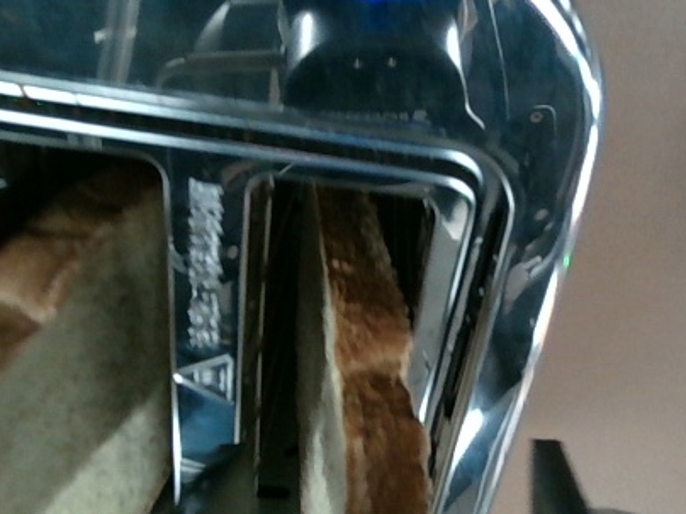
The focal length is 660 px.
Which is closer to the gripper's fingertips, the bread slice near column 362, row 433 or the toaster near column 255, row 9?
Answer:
the bread slice
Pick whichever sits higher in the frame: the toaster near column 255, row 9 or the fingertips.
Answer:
the toaster near column 255, row 9
